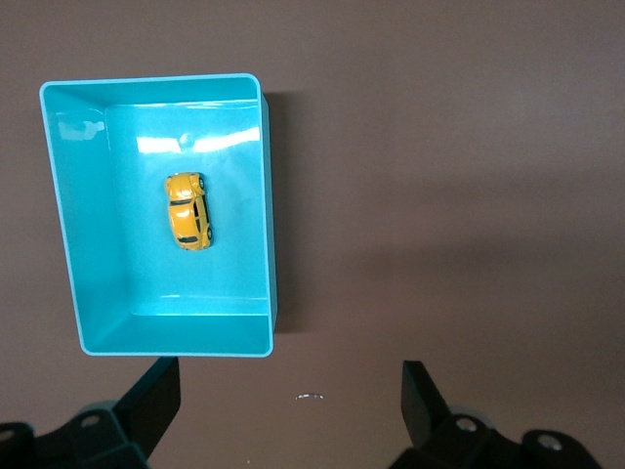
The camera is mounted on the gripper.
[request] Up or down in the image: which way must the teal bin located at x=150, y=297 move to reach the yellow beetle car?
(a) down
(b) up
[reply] (b) up
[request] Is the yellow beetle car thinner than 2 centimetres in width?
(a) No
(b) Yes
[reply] (a) No
